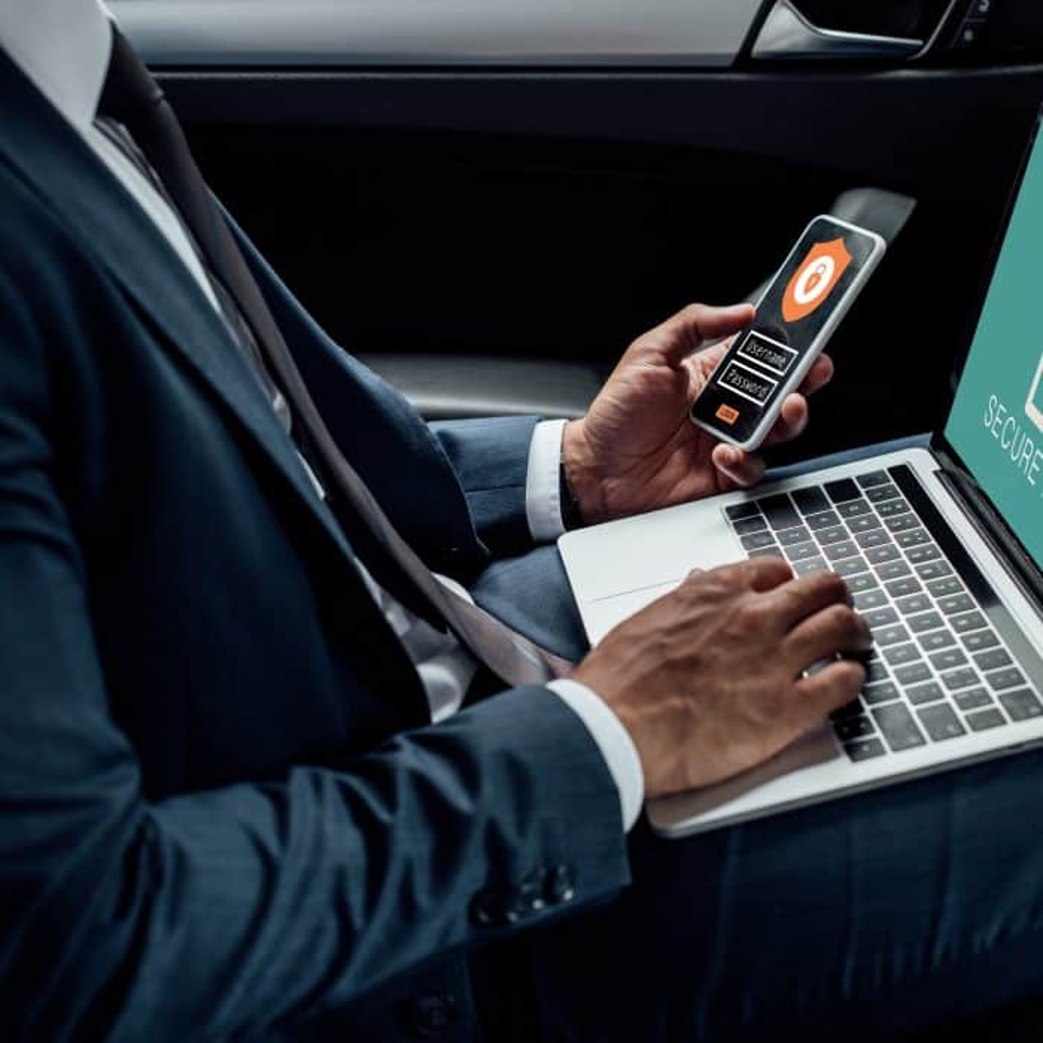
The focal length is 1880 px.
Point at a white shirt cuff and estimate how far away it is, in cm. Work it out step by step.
Position in the image: (608, 745)
Opposite edges: (574, 681), (639, 814)
Span in pixels = √((639 − 574)² + (814 − 681)²) = 148 px
Actual span ≈ 7.5 cm
Depth = focal length × actual span ÷ span in pixels = 1880 × 7.5 ÷ 148 = 95.3 cm
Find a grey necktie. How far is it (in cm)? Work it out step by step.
Position in the image: (277, 361)
Opposite edges: (116, 30), (510, 683)
Span in pixels = √((510 − 116)² + (683 − 30)²) = 763 px
Actual span ≈ 40.6 cm
Depth = focal length × actual span ÷ span in pixels = 1880 × 40.6 ÷ 763 = 100.0 cm
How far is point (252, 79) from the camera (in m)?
1.454
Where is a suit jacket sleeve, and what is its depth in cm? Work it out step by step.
Position in the image: (493, 476)
Opposite edges: (480, 420), (511, 553)
Span in pixels = √((511 − 480)² + (553 − 420)²) = 137 px
Actual span ≈ 8.9 cm
Depth = focal length × actual span ÷ span in pixels = 1880 × 8.9 ÷ 137 = 122.1 cm
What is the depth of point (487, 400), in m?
1.304
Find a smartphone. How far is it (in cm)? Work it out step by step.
Position in the image: (787, 331)
Opposite edges: (715, 435), (856, 227)
Span in pixels = √((856 − 715)² + (435 − 227)²) = 251 px
Actual span ≈ 15.9 cm
Depth = focal length × actual span ÷ span in pixels = 1880 × 15.9 ÷ 251 = 119.1 cm
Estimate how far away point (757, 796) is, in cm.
97.4
